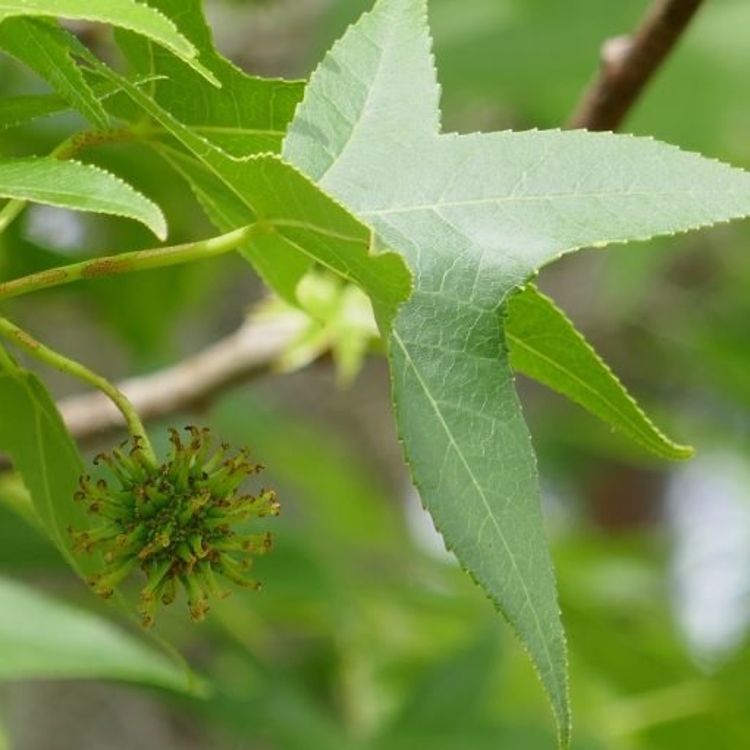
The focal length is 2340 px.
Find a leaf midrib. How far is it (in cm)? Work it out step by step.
Location: (482, 496)
Opposite edges: (397, 332), (552, 678)
Size in the image = √((552 - 397)² + (678 - 332)²) = 379 px
Actual size ≈ 4.3 cm
Distance = focal length · actual size / size in the image = 2340 · 4.3 / 379 = 26.5 cm
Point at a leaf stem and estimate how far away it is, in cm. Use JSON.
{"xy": [82, 273], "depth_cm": 28.2}
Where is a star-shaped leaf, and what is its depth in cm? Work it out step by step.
Location: (275, 206)
Opposite edges: (87, 59), (401, 300)
Size in the image = √((401 - 87)² + (300 - 59)²) = 396 px
Actual size ≈ 4.7 cm
Distance = focal length · actual size / size in the image = 2340 · 4.7 / 396 = 27.8 cm
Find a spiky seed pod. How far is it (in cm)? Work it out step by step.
Location: (173, 521)
Opposite edges: (71, 534), (279, 507)
Size in the image = √((279 - 71)² + (534 - 507)²) = 210 px
Actual size ≈ 2.7 cm
Distance = focal length · actual size / size in the image = 2340 · 2.7 / 210 = 30.1 cm
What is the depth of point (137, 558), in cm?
30.2
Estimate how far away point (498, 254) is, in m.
0.281
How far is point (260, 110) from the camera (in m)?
0.312
